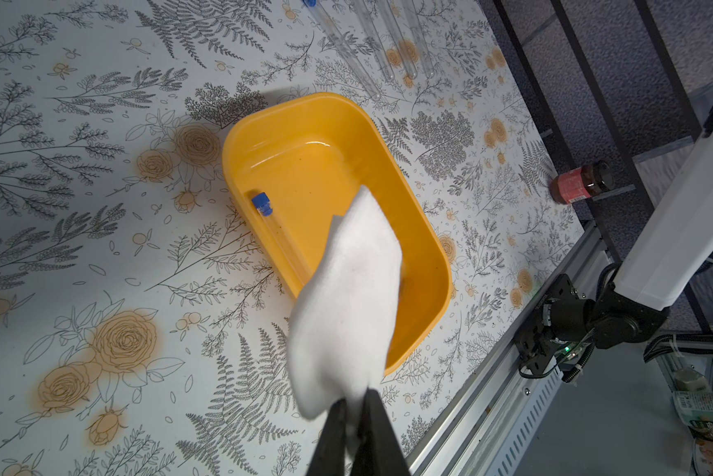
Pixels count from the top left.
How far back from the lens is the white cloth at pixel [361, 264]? 106 millimeters
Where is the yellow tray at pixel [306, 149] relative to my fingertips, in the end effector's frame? Left: 53 millimeters / up: 35 millimeters / forward: 270 millimeters
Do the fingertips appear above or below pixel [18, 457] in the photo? Above
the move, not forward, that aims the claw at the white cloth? Right: 3 millimeters / up: 34 millimeters
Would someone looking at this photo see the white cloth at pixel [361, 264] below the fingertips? No
